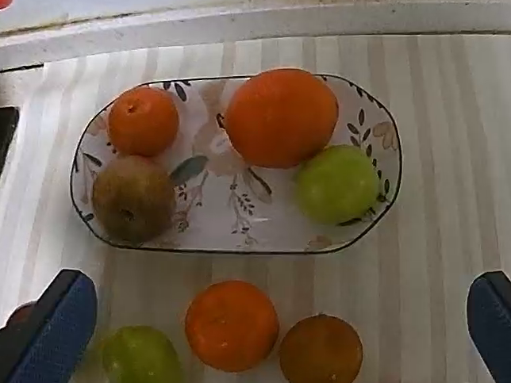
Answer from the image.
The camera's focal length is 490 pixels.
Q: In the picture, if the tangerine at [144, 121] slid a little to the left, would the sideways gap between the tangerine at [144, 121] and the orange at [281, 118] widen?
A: yes
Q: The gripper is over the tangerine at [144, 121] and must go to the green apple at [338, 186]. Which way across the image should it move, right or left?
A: right
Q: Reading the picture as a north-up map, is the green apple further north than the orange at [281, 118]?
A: no
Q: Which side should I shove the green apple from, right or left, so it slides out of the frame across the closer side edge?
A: left
